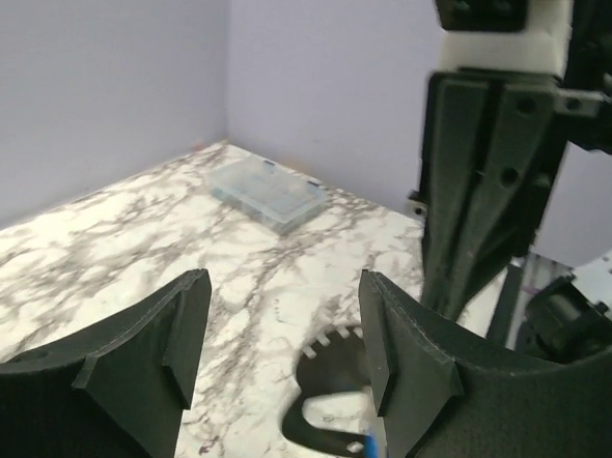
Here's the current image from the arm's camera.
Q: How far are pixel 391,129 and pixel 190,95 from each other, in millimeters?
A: 441
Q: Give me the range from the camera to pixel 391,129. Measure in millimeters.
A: 805
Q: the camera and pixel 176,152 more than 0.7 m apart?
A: Yes.
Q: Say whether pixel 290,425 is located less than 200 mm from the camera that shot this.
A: No.
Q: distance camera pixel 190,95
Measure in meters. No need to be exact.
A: 0.89
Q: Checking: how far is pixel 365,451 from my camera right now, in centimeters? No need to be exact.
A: 42
